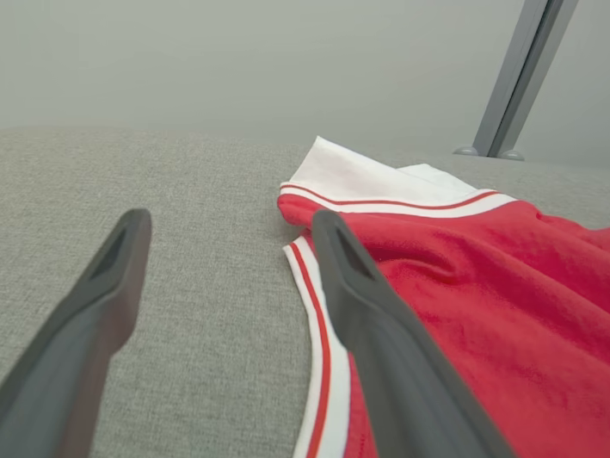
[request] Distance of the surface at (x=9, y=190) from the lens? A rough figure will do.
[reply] About 27 centimeters
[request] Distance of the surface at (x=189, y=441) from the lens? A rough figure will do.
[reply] About 16 centimeters
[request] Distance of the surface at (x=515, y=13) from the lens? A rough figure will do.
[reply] About 56 centimeters
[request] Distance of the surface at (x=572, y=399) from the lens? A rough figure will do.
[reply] About 18 centimeters
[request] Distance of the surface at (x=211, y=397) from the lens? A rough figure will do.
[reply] About 17 centimeters
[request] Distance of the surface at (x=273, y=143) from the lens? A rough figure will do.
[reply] About 37 centimeters
